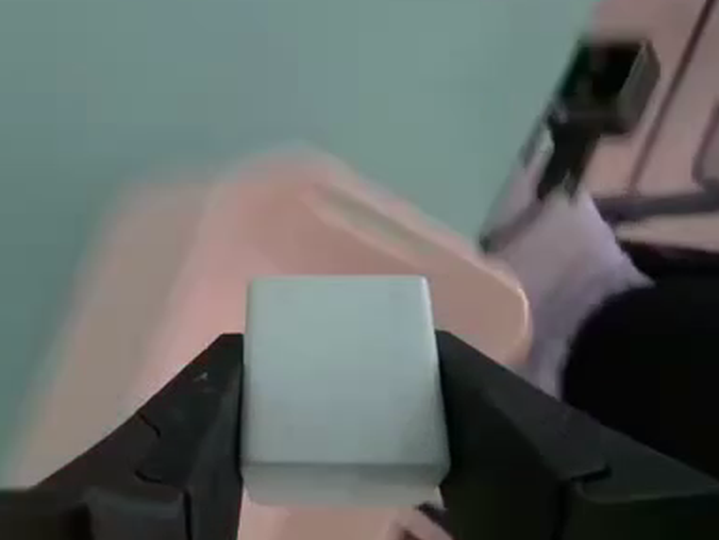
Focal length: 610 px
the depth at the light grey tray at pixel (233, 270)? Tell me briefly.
From the lens, the light grey tray at pixel (233, 270) is about 236 mm away.
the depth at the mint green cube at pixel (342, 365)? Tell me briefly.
From the lens, the mint green cube at pixel (342, 365) is about 92 mm away.
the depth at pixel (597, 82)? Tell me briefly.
From the lens, pixel (597, 82) is about 323 mm away.
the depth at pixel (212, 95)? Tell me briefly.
From the lens, pixel (212, 95) is about 220 mm away.
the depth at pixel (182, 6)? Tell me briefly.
From the lens, pixel (182, 6) is about 204 mm away.
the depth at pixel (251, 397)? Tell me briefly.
From the lens, pixel (251, 397) is about 89 mm away.
